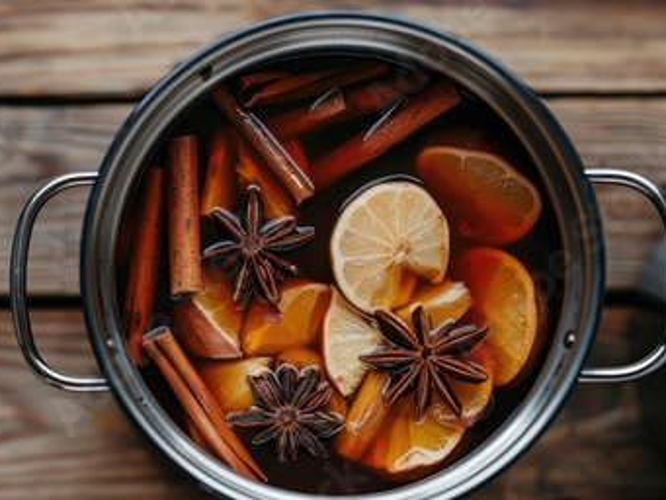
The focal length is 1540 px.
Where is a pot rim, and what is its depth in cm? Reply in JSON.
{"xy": [405, 51], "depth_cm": 60.3}
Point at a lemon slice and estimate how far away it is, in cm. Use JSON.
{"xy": [387, 243], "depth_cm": 62.0}
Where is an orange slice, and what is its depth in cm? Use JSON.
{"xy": [500, 309], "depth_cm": 61.9}
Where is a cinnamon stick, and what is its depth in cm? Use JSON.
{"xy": [145, 262], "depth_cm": 61.9}
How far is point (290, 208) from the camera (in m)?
0.627
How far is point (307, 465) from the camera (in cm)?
62.6
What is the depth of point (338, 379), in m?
0.625
